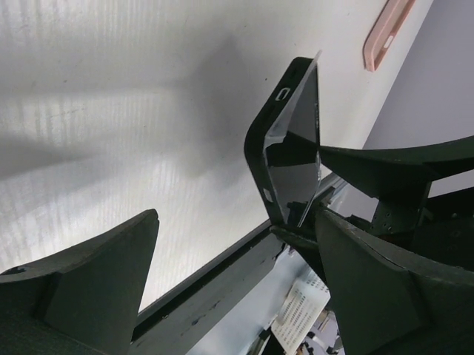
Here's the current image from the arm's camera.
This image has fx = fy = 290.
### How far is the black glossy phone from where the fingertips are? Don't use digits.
Five centimetres

